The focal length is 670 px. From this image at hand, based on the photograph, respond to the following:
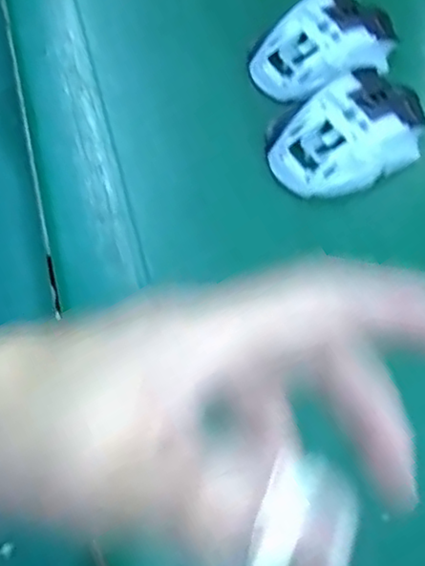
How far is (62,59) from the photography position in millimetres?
439

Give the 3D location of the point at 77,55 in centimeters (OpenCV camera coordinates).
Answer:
(-9.3, -15.8, 44.4)

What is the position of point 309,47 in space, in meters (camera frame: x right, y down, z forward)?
(0.066, -0.160, 0.448)

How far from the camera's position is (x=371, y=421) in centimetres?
21.0

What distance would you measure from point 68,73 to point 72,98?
0.02 m

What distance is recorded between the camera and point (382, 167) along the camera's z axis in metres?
0.43

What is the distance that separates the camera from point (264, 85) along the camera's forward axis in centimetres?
45.4

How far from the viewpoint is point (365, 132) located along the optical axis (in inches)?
16.37

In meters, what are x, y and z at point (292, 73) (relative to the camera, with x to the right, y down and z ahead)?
(0.054, -0.142, 0.449)

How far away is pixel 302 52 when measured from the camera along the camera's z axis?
17.71 inches

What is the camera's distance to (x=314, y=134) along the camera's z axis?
421 millimetres

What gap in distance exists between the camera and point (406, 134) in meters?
0.42

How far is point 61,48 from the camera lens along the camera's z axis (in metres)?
0.44
